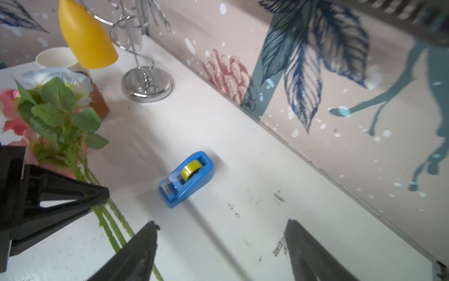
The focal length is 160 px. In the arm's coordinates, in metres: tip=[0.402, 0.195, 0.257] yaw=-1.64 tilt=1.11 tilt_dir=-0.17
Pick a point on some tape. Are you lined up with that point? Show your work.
Tape: pixel (186, 176)
Going straight down, the gripper lands at: (196, 252)
Error right in the image ~ -0.037 m
Error up in the image ~ 0.114 m
Image right, in the arm's axes = (cos(yaw), sin(yaw)) = (cos(-1.64), sin(-1.64)) = (-0.069, -0.998)
Image up, in the arm's axes = (-sin(yaw), cos(yaw)) = (0.998, -0.069)
Move = error right * image right + error up * image up = -0.037 * (-0.069, -0.998) + 0.114 * (0.998, -0.069) = (0.116, 0.029) m
Target = tip + move = (0.402, 0.195) + (0.116, 0.029) = (0.518, 0.224) m
Length of the move = sqrt(0.116**2 + 0.029**2) = 0.120 m
Lined up (within 0.02 m)? 0.120 >= 0.02, so no
